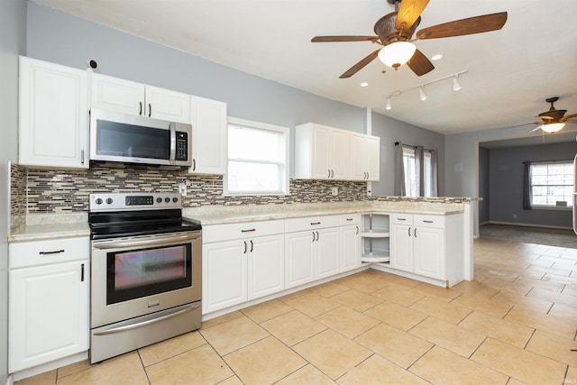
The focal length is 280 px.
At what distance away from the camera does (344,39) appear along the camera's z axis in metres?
2.06

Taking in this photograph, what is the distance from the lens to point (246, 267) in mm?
2766

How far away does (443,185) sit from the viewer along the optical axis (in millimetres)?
7418

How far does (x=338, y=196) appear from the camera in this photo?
182 inches

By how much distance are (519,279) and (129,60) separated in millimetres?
5241

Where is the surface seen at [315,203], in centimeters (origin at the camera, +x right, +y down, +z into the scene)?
(40, 16, 426)

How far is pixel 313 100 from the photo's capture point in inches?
167

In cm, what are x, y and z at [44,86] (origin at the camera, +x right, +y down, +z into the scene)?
(-176, -77, 204)

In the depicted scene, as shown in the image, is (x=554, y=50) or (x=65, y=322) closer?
(x=65, y=322)

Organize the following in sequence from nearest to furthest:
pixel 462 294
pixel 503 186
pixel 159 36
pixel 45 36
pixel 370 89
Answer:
1. pixel 45 36
2. pixel 159 36
3. pixel 462 294
4. pixel 370 89
5. pixel 503 186

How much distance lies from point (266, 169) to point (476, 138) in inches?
234

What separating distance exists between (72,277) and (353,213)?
303cm

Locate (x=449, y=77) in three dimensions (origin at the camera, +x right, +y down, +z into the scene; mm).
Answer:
(2115, -1505, 3709)

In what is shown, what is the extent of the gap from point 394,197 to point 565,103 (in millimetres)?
3311

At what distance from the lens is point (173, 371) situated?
6.12 ft

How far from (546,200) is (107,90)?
1150 centimetres

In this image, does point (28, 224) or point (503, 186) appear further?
point (503, 186)

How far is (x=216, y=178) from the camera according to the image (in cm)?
322

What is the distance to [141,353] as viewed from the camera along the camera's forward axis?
6.77ft

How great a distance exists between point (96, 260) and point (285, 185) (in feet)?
7.84

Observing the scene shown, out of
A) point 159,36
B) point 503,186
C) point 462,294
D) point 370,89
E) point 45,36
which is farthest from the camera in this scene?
point 503,186

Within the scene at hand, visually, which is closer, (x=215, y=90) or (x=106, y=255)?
(x=106, y=255)

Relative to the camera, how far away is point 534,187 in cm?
895
